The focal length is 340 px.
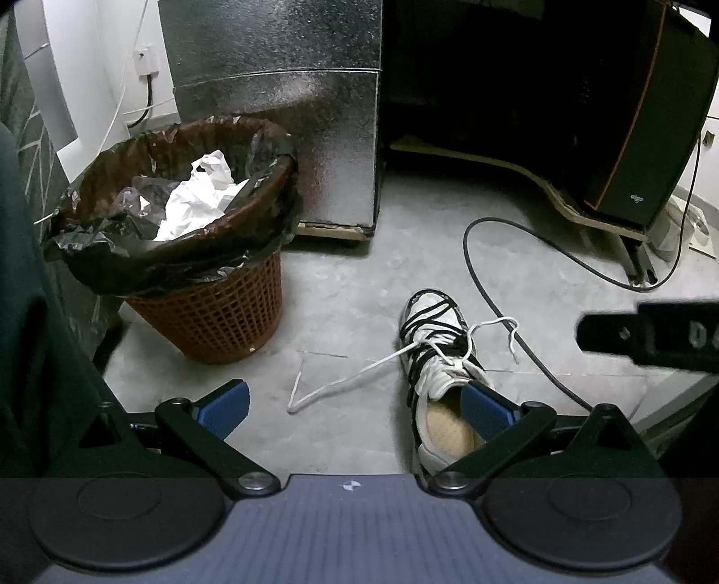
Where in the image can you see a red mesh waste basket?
[193, 251]

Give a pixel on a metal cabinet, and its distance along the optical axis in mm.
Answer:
(287, 112), 385 mm

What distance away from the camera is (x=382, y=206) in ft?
2.245

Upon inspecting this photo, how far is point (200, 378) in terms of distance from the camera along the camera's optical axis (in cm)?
44.3

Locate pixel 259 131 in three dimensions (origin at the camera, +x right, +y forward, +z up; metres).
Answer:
(-0.117, 0.362, 0.208)

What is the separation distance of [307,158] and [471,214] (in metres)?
0.400

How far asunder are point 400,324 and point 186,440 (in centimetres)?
45.1

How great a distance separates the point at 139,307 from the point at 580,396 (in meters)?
0.617

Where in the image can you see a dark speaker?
[647, 117]

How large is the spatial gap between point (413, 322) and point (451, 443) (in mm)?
170

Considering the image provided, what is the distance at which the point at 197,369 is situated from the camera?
0.451 meters

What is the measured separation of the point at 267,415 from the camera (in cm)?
41.7

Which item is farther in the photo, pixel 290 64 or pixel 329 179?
pixel 329 179

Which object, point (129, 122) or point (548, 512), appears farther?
point (129, 122)

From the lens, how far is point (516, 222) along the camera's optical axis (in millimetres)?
678

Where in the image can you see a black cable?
[485,294]

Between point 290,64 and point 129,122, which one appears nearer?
point 290,64

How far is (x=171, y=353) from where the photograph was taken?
0.463 m

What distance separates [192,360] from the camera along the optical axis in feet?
1.508

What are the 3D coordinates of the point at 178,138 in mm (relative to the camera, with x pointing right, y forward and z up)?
(-245, 376, 225)

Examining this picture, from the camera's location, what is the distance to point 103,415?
74 millimetres
